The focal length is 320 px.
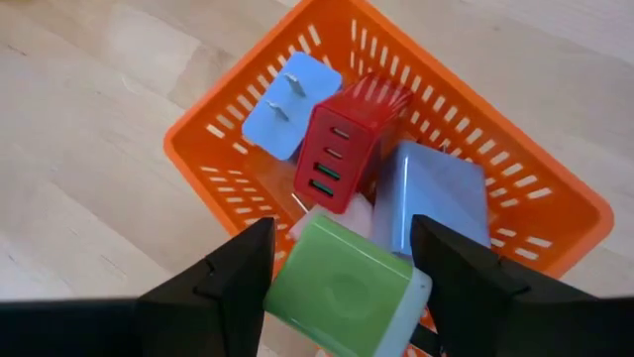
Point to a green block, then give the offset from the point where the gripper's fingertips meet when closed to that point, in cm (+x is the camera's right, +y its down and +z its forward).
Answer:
(337, 278), offset (-0.5, 0.6, -3.2)

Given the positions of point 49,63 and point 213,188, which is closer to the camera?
point 213,188

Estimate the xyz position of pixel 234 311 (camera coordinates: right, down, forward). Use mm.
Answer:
(-17, 28, 68)

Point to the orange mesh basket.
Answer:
(228,174)

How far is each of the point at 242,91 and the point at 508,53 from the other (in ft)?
0.49

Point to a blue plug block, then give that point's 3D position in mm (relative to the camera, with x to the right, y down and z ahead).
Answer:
(287, 94), at (-13, -36, 141)

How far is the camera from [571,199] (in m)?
0.11

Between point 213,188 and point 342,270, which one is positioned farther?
point 213,188

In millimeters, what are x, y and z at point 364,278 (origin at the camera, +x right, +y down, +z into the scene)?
(11, 24, 77)

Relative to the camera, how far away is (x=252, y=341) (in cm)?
8.1

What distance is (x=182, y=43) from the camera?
0.22m

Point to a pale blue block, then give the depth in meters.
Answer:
[430, 202], 0.121 meters

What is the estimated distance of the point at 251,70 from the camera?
148 millimetres

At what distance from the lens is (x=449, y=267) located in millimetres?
80

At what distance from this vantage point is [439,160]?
129 millimetres

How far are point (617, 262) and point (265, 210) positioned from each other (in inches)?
6.96

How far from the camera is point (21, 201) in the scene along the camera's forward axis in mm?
230

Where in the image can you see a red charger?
(341, 139)

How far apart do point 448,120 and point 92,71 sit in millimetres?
247

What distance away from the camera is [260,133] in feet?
0.47

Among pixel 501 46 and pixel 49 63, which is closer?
pixel 501 46

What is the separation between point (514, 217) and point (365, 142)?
0.08 m
